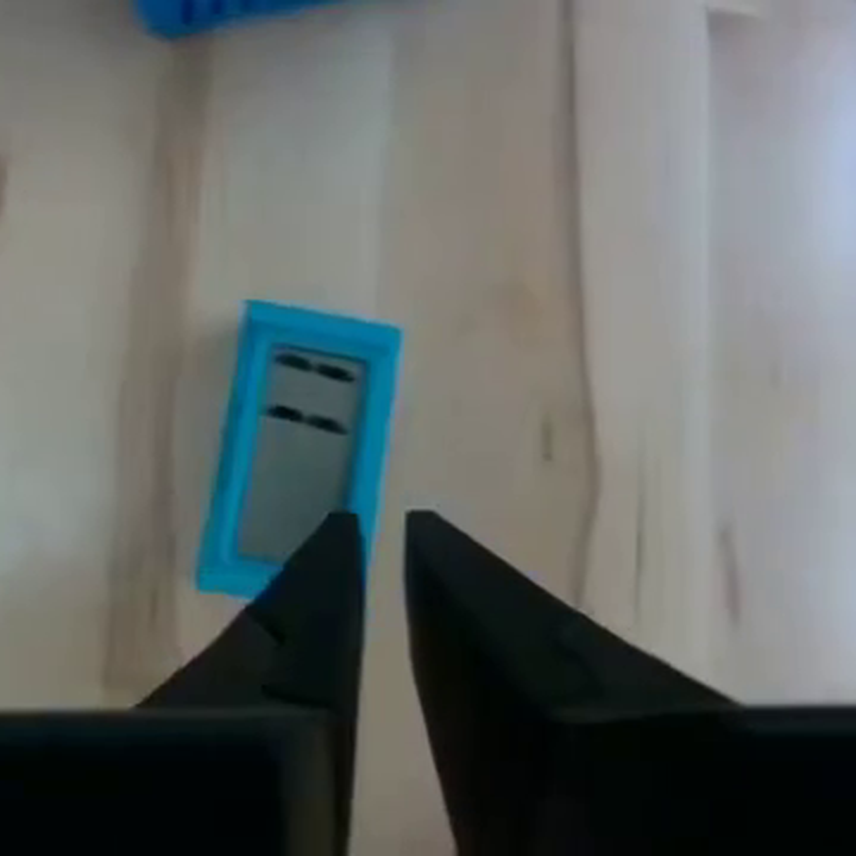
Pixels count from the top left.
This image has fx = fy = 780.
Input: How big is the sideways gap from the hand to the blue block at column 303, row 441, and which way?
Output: 16 millimeters left
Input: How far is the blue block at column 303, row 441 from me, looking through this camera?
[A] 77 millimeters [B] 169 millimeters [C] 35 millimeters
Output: B
